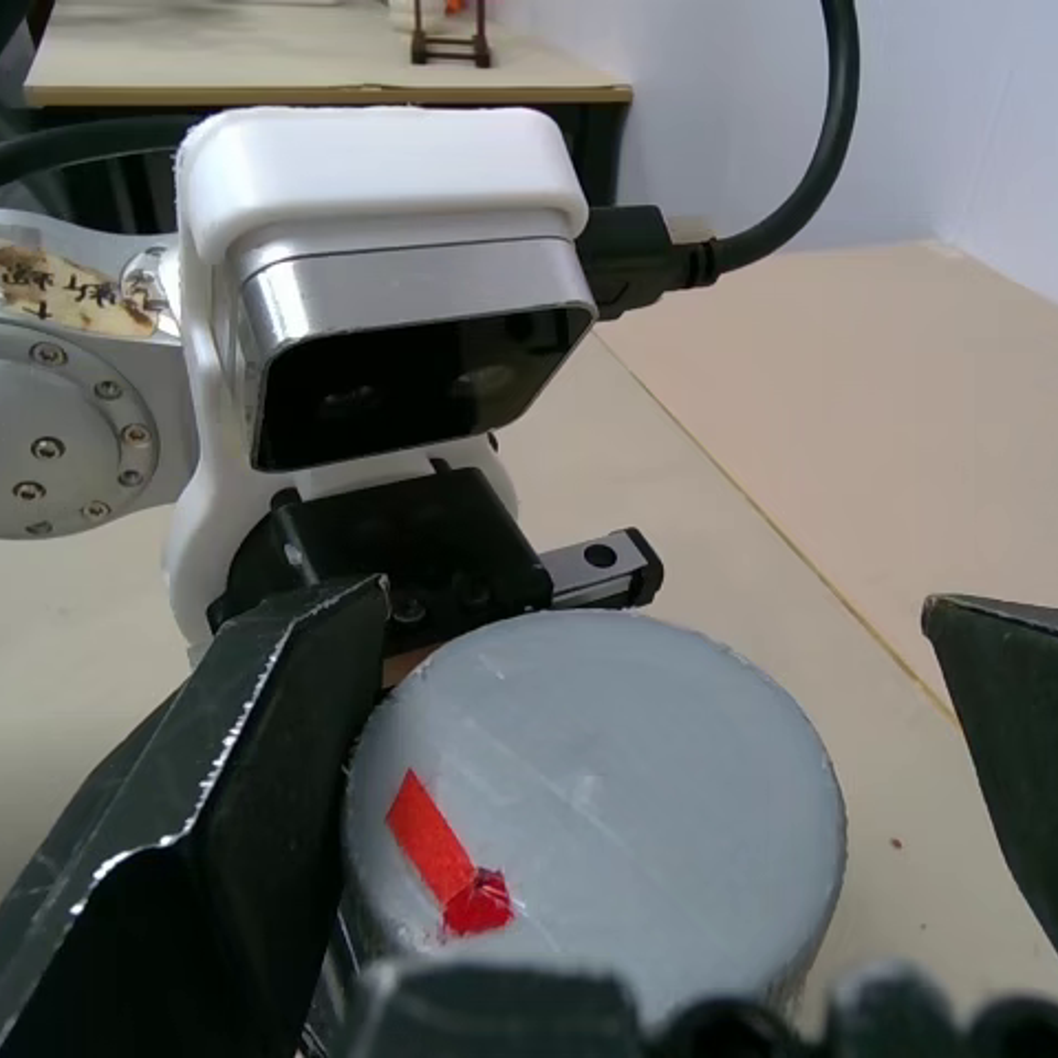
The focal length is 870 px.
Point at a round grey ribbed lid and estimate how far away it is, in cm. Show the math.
Pixel: (600, 761)
Edges: (343, 841), (841, 793)
Size in the image = √((841 - 343)² + (841 - 793)²) = 500 px
Physical size ≈ 4.5 cm
Depth = focal length · physical size / size in the image = 870 · 4.5 / 500 = 7.8 cm
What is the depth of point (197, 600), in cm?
14.4
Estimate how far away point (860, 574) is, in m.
0.409
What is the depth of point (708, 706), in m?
0.087
